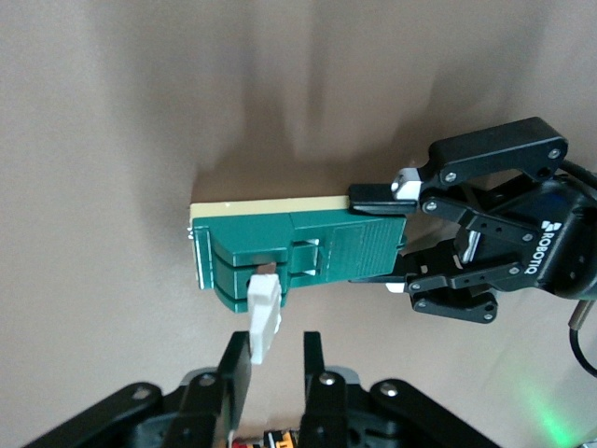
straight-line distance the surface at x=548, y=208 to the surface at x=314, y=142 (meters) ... 0.13
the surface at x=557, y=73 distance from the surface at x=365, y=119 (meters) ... 0.12
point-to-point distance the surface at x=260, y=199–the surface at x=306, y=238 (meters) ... 0.04
